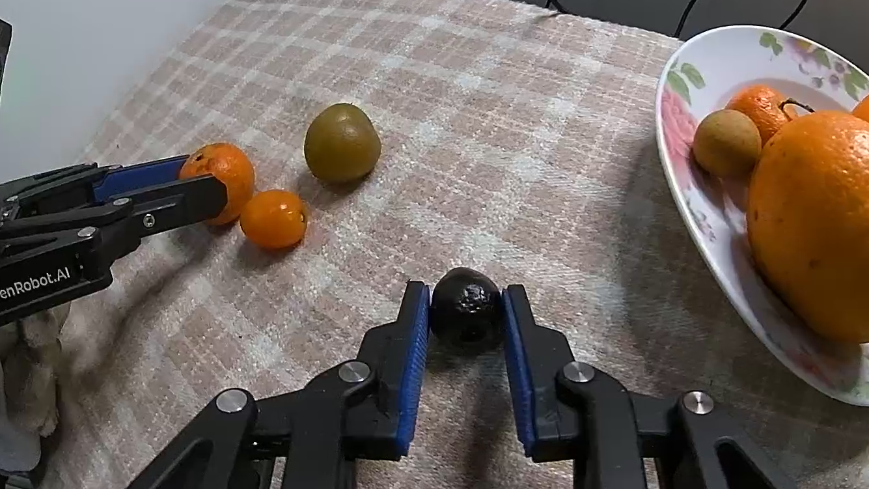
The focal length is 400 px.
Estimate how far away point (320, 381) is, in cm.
7.3
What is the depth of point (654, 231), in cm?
13.7
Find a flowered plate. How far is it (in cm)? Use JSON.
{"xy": [685, 96], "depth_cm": 13.6}
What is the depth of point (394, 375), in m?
0.078
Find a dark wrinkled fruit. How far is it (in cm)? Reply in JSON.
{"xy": [467, 319], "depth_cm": 11.1}
